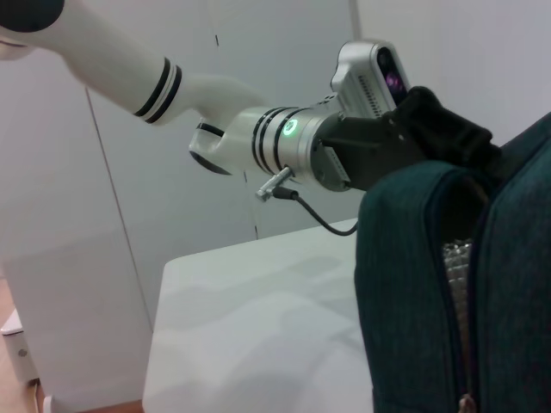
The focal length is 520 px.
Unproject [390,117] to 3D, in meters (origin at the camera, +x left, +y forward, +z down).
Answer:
(-0.058, 0.279, -0.049)

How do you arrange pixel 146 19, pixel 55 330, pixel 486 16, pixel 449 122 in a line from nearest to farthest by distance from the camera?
pixel 449 122, pixel 486 16, pixel 146 19, pixel 55 330

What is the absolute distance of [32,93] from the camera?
1.379 metres

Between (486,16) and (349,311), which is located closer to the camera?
(349,311)

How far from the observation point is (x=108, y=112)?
140.6cm

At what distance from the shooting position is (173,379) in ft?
1.463

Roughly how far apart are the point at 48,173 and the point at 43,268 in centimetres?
28.7

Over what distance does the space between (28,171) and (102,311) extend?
1.503 feet

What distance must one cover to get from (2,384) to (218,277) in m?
1.873

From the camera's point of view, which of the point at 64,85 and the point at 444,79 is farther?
the point at 64,85

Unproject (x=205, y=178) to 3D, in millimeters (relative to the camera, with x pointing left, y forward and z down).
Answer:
(215, 1475, -85)

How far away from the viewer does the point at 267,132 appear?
1.289 feet

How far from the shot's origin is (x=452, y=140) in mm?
263

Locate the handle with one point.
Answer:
(466, 403)

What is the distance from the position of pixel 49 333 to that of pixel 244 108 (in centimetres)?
140.4

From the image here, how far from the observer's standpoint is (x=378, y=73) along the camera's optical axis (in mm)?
376

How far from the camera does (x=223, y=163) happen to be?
17.96 inches

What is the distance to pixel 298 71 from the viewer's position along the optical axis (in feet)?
4.633
